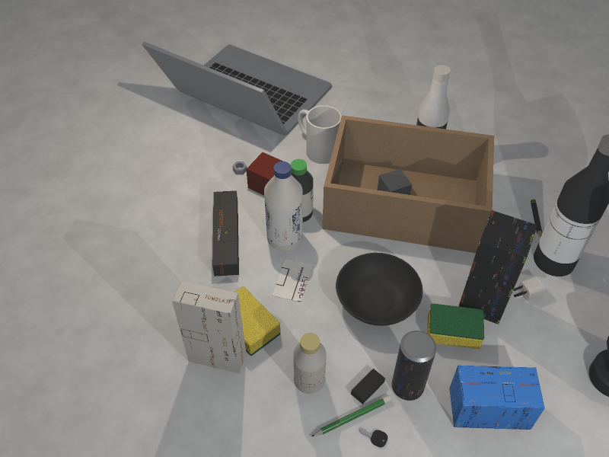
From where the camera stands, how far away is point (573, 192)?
1.079 metres

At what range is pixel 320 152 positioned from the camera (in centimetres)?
137.8

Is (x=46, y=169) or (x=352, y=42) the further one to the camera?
(x=352, y=42)

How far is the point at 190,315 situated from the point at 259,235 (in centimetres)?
32.7

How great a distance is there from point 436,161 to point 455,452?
0.589 metres

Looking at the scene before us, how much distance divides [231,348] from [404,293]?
1.105 feet

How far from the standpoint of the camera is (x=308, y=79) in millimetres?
1567

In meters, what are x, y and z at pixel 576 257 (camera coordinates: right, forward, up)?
(0.484, 1.175, -0.051)

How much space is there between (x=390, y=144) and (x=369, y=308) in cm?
36.1

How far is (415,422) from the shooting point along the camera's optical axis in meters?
1.035

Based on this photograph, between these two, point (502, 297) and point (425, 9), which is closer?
point (502, 297)

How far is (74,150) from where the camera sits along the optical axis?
142.8 cm

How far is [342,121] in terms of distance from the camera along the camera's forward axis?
1.309 metres

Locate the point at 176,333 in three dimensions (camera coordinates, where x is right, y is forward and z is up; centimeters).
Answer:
(-22.1, 113.7, -18.1)

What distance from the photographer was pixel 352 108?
4.983ft

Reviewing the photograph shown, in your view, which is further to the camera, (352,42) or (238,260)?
(352,42)

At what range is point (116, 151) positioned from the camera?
1.427 meters
